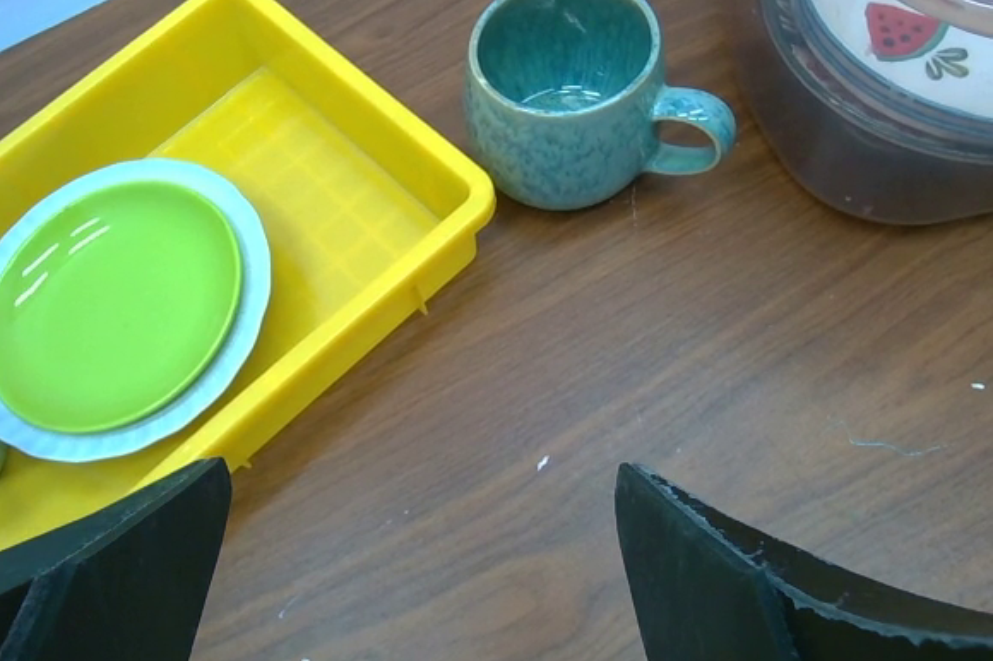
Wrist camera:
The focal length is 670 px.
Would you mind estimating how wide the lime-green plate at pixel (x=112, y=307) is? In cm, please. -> Looks like 14.9cm.
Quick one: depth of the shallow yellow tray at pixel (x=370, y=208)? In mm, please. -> Roughly 402mm from the viewpoint.
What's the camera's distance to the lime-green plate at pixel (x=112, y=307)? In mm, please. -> Looks like 368mm.
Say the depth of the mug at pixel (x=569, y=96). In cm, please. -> 39.9cm or so.
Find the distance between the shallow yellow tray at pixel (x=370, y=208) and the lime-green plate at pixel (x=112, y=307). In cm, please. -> Approximately 15.7cm.
